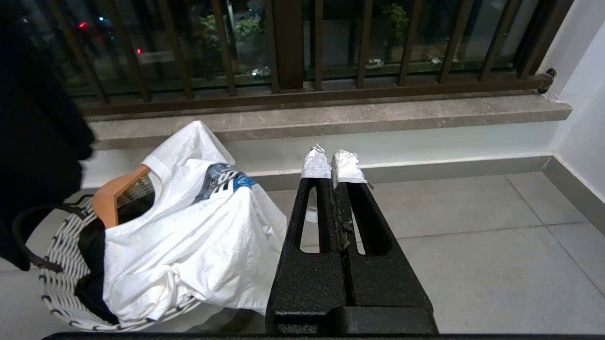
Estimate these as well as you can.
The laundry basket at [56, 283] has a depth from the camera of 51.9 centimetres.
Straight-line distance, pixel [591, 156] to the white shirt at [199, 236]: 110.3 centimetres.
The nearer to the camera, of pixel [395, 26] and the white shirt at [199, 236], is the white shirt at [199, 236].
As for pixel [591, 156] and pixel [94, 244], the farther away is pixel [591, 156].
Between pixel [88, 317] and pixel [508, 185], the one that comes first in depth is pixel [88, 317].
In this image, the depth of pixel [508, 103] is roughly 90.9 centimetres.
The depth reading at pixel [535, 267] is 81.4 centimetres.
